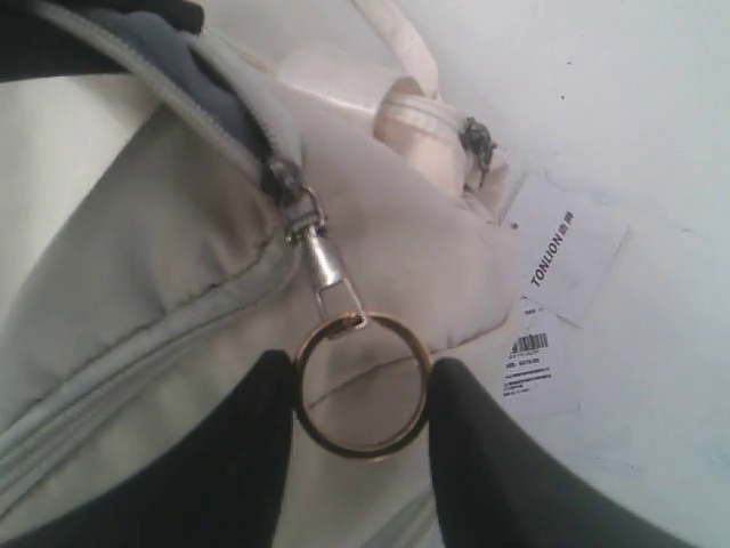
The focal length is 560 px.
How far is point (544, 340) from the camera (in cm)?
32.4
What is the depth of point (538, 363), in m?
0.32
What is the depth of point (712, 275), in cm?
32.9
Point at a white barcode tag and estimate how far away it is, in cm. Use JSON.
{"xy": [538, 387], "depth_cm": 32.0}
